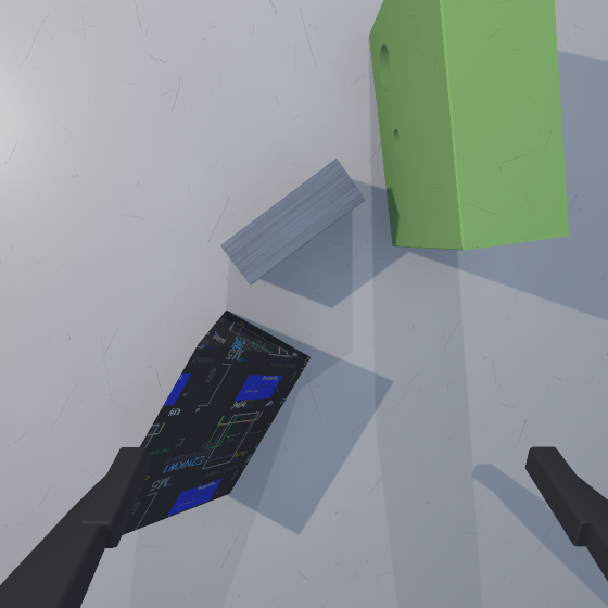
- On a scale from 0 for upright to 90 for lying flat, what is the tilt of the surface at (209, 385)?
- 31°.
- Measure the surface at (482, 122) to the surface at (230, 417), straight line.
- 153 mm.
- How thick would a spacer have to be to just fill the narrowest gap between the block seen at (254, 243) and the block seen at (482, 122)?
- 18 mm.
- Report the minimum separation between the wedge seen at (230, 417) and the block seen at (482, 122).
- 72 mm.
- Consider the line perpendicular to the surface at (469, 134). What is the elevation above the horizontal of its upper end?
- 90°.
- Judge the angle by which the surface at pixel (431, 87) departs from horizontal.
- 90°.
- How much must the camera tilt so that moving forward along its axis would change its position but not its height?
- 82°.
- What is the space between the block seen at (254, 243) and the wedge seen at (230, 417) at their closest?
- 22 mm.
